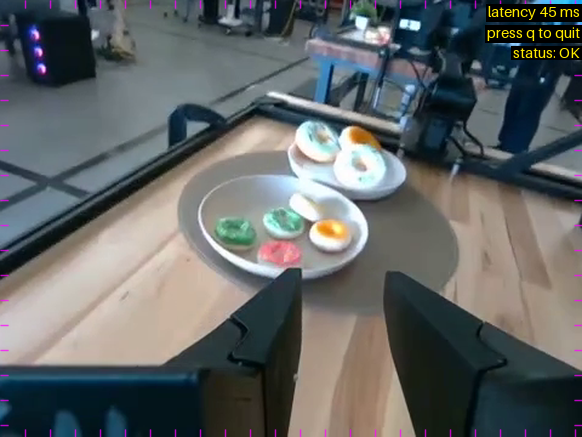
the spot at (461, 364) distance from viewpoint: 63 mm
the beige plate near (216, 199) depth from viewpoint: 491 mm
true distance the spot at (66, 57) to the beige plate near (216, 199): 3576 mm
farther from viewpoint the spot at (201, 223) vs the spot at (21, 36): The spot at (21, 36)
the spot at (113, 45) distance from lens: 4007 mm
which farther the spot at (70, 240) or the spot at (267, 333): The spot at (70, 240)
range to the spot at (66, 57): 3333 mm
